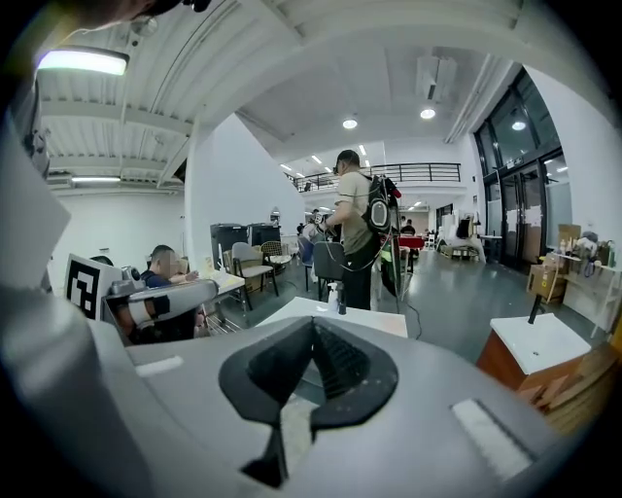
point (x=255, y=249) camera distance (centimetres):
205
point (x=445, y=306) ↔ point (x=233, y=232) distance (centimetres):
315
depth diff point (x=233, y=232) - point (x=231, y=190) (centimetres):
-53
